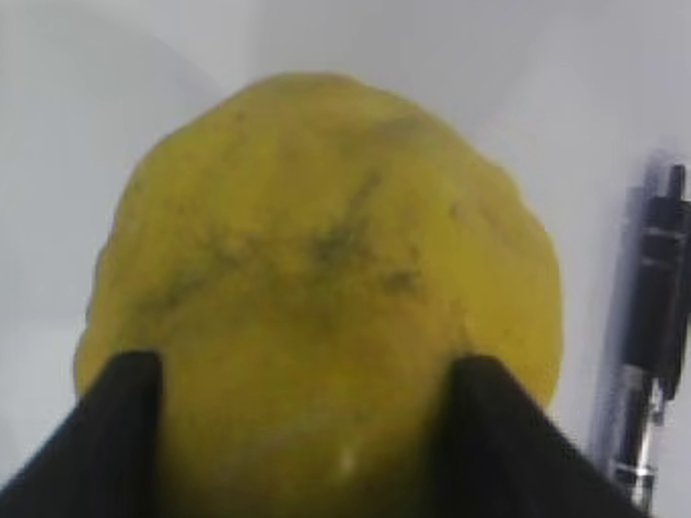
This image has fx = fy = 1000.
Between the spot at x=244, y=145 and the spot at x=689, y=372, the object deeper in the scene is the spot at x=689, y=372.
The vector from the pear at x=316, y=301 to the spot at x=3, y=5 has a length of 165 mm.
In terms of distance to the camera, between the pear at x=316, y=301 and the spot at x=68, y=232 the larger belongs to the spot at x=68, y=232.
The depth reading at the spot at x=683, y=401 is 261 mm.
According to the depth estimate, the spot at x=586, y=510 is 87 mm from the camera.
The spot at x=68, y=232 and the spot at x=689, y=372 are 159 mm apart.
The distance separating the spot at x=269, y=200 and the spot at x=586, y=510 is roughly 52 mm.
